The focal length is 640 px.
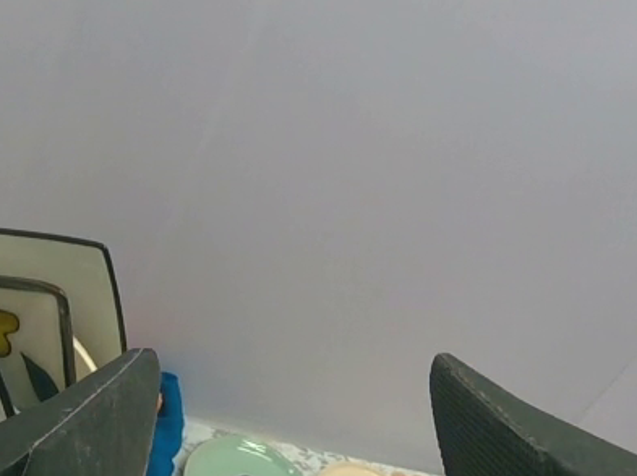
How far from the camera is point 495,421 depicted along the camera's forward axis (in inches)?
3.88

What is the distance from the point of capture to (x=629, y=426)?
1.058 meters

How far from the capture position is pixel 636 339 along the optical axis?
106.5 cm

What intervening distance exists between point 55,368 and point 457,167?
618 millimetres

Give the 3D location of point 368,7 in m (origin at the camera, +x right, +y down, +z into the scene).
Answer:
(0.056, -0.258, 0.738)

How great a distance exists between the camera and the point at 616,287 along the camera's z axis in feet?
3.275

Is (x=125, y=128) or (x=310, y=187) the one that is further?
(x=310, y=187)

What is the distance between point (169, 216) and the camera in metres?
0.813

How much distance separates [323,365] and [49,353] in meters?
0.646

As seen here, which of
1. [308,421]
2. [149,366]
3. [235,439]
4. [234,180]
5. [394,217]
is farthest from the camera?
[308,421]

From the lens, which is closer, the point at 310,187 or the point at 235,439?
the point at 310,187

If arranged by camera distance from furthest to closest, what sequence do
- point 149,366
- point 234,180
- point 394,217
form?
point 394,217
point 234,180
point 149,366

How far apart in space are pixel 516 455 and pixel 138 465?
7.9cm

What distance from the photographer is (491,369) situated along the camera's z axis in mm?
1041

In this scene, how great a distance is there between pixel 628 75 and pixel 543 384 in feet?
1.697

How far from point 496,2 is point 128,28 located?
41.8 cm

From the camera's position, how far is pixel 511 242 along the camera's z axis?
0.923 meters

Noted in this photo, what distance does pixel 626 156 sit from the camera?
887 millimetres

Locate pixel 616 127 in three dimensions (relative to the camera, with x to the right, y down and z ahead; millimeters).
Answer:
(393, -145, 862)

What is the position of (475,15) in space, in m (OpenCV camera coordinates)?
(0.181, -0.257, 0.762)

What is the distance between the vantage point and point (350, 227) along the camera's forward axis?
2.841 ft

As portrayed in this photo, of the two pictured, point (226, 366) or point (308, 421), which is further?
point (308, 421)

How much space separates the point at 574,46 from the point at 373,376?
0.542 m
